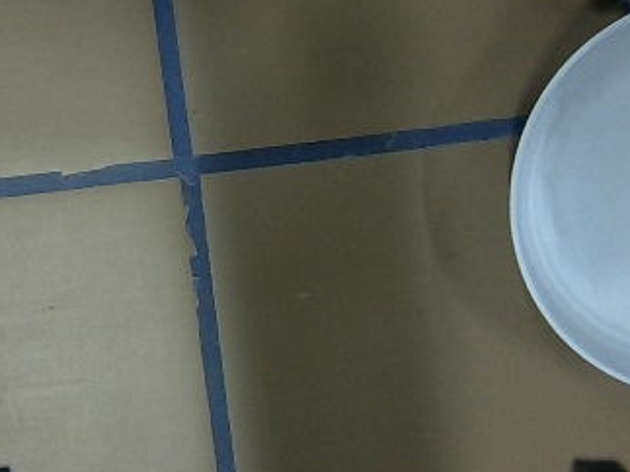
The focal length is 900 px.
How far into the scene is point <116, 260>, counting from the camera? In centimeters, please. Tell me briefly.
Depth: 45.7 cm.
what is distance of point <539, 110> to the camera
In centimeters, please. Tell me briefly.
44.0 cm.
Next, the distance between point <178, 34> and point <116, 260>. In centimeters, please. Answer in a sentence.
I'd say 11.9 cm.
